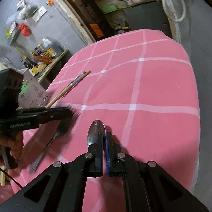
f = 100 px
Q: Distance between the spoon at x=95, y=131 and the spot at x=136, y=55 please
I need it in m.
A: approx 0.181 m
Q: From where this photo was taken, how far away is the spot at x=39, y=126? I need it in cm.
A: 22.0 cm or so.
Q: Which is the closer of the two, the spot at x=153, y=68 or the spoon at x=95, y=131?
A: The spoon at x=95, y=131 is in front.
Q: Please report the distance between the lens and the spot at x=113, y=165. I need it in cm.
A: About 7.0 cm from the camera.
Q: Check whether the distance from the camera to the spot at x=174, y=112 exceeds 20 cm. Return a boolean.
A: False
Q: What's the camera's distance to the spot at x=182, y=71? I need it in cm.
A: I'd say 12.1 cm.
